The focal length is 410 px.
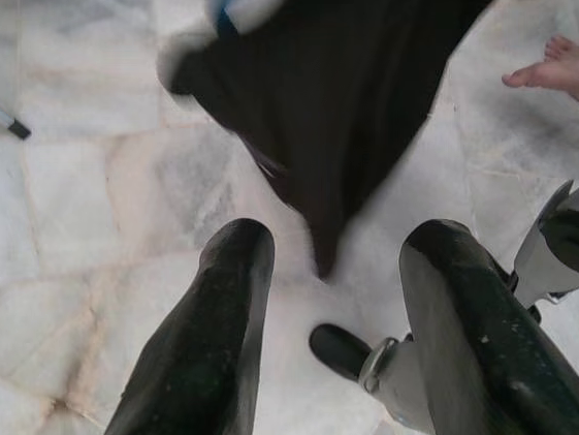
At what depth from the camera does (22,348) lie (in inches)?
28.59

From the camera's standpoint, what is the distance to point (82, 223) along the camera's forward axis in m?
0.784

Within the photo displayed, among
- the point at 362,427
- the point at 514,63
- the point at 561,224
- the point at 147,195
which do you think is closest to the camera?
the point at 561,224

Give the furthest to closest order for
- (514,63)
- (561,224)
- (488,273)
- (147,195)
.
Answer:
(514,63) > (147,195) > (561,224) > (488,273)

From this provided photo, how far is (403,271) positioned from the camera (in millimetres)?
115

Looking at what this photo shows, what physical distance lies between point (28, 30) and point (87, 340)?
2.161 ft

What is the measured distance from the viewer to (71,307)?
74.7 cm

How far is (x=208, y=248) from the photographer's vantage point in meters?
0.119

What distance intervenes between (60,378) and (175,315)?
77.1cm

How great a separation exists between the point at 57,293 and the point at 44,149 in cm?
28.6

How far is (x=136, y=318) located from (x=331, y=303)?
0.353m

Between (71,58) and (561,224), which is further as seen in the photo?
(71,58)

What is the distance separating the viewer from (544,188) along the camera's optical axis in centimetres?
83.5

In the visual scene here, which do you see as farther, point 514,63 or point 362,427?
point 514,63

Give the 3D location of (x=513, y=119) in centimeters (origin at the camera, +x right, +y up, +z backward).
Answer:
(48.0, 21.0, -86.9)

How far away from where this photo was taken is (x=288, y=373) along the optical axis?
28.38 inches

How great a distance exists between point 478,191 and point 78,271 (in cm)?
78.5

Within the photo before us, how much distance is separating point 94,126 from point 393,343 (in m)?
0.721

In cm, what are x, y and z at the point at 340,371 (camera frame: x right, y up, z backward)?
(8.7, -26.5, -70.2)

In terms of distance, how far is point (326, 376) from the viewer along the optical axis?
2.362 feet

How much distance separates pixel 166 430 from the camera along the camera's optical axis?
7.5 cm

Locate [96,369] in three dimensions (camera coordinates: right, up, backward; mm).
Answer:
(-337, -265, -723)

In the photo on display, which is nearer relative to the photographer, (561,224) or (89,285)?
(561,224)
